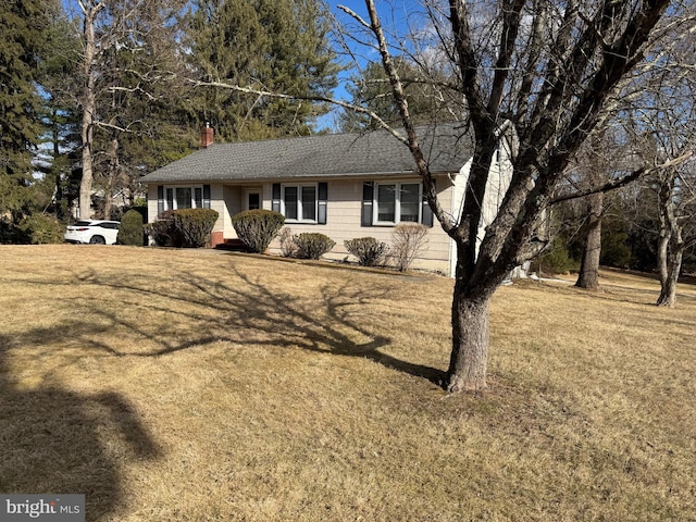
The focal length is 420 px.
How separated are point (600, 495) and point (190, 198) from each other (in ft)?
61.0

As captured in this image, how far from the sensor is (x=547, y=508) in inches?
101

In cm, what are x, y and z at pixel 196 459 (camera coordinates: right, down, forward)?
(-103, 134, 288)

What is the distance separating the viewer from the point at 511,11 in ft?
9.54

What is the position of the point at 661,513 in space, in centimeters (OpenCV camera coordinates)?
(189, 152, 255)

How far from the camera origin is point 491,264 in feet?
11.4

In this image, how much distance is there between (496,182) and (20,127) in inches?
995

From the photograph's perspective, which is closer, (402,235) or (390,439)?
(390,439)

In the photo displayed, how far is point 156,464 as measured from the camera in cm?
278

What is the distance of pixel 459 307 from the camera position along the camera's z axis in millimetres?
3953

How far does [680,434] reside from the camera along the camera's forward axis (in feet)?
11.5

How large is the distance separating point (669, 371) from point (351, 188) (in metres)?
10.8

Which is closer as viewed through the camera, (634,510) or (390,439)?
(634,510)

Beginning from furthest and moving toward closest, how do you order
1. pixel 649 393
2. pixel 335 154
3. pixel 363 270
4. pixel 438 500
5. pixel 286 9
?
pixel 286 9 → pixel 335 154 → pixel 363 270 → pixel 649 393 → pixel 438 500

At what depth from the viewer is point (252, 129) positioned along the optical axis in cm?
2720

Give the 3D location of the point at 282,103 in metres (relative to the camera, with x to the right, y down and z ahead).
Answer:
(-3.72, -8.88, 24.00)

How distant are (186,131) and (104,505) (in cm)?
3012

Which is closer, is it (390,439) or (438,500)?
(438,500)

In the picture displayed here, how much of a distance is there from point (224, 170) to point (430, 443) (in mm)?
16647

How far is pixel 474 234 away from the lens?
151 inches

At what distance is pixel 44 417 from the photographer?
327cm

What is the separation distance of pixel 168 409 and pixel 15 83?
27.4 m

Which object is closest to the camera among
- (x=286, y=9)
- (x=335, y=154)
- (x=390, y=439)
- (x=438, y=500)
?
(x=438, y=500)
